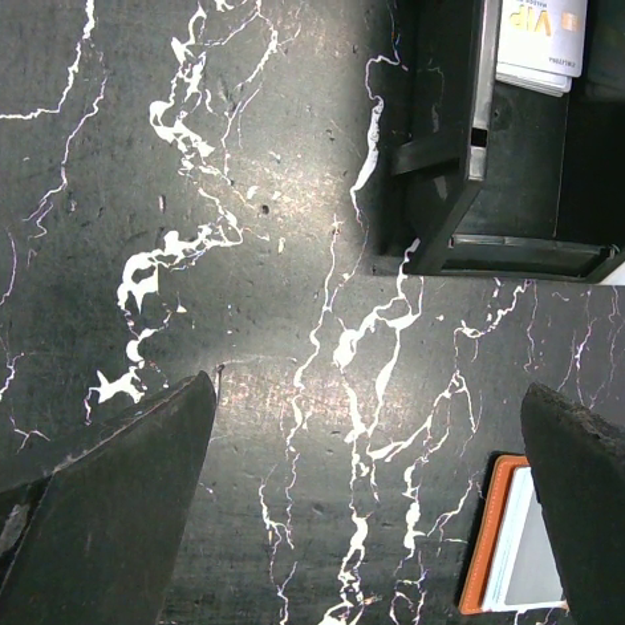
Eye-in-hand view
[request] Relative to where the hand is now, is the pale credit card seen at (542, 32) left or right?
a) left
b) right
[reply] b
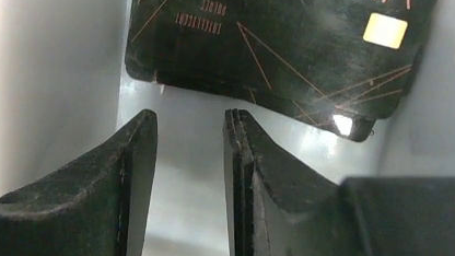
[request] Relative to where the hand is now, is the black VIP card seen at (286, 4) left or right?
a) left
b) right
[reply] b
